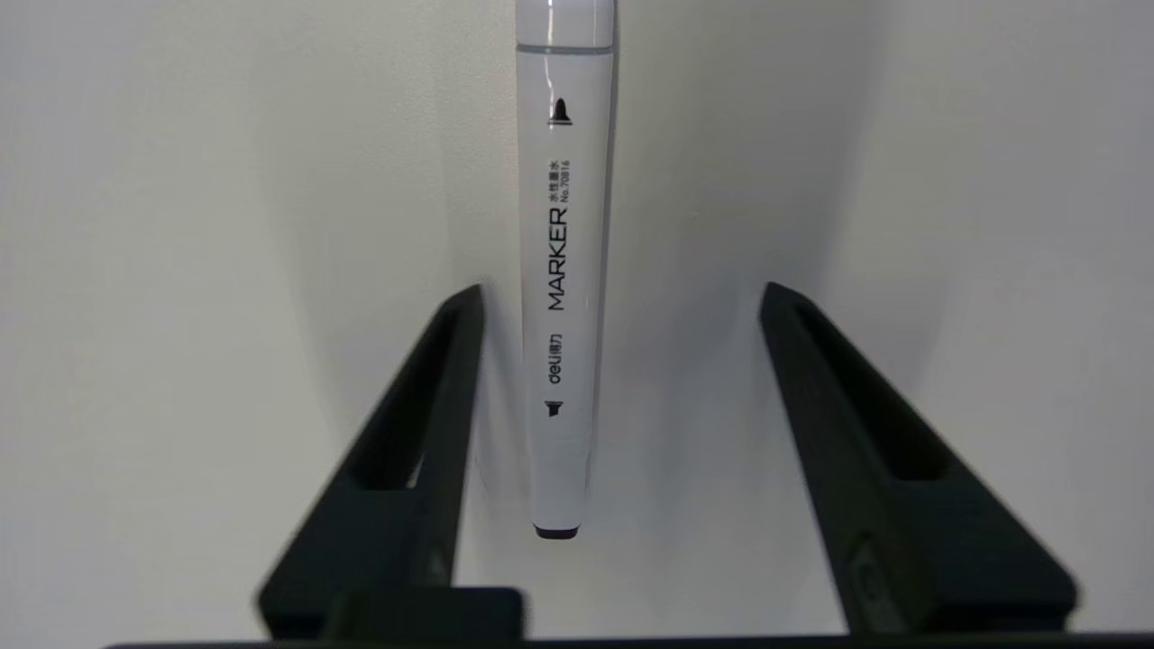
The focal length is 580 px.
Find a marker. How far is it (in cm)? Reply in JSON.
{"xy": [563, 25], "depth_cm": 8.9}
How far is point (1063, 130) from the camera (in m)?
0.108
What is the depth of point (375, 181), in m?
0.120
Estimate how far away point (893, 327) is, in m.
0.132
